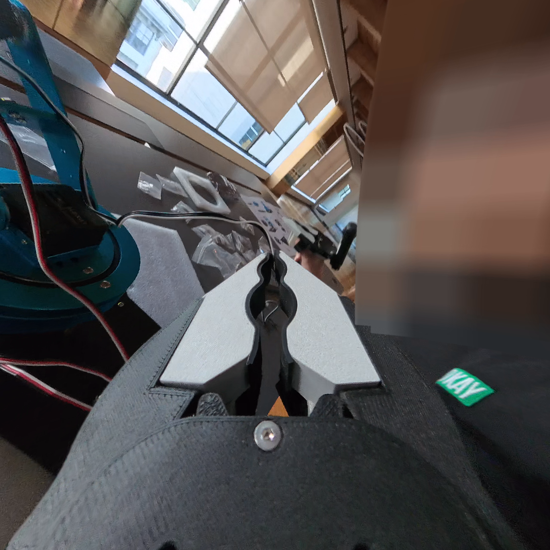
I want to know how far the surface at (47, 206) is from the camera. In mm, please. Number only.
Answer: 141
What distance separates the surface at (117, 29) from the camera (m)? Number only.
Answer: 2.156
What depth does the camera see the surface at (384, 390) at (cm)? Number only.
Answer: 6.2
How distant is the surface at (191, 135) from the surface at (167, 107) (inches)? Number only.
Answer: 28.1
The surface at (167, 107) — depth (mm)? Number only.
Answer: 3396
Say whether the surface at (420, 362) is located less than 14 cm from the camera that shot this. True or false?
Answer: False.
